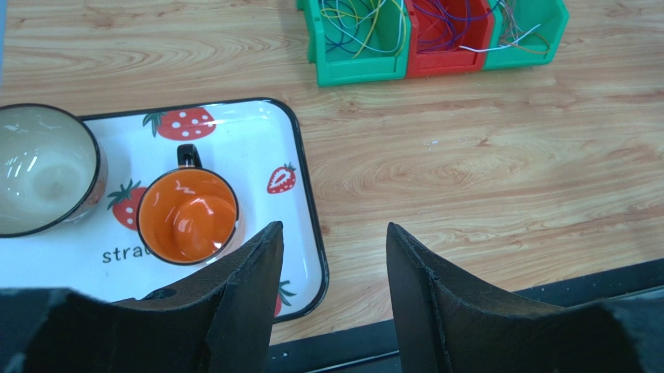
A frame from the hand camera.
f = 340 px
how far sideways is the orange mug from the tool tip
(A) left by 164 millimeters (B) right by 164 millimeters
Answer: (A)
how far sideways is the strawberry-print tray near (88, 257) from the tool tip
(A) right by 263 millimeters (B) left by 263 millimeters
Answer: (B)
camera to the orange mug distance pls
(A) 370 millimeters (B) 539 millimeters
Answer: (A)
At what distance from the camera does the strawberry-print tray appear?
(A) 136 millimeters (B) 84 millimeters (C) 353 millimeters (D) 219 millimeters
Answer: (C)
